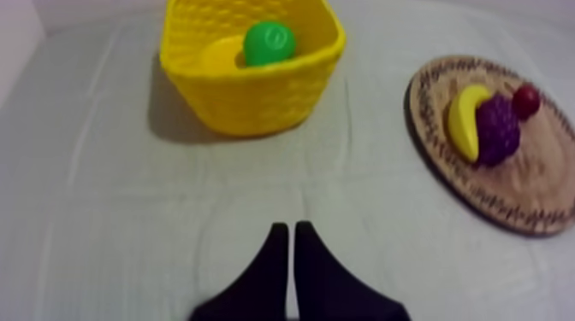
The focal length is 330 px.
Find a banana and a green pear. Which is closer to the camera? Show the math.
Banana: pixel (463, 124), depth ≈ 35.5 cm
Green pear: pixel (269, 42), depth ≈ 39.9 cm
Depths: 35.5 < 39.9
Answer: banana
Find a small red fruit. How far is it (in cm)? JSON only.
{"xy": [525, 101], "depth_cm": 39.1}
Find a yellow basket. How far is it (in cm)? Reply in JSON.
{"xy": [247, 102], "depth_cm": 31.6}
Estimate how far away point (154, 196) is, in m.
0.336
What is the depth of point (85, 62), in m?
0.482
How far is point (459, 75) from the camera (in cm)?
45.6
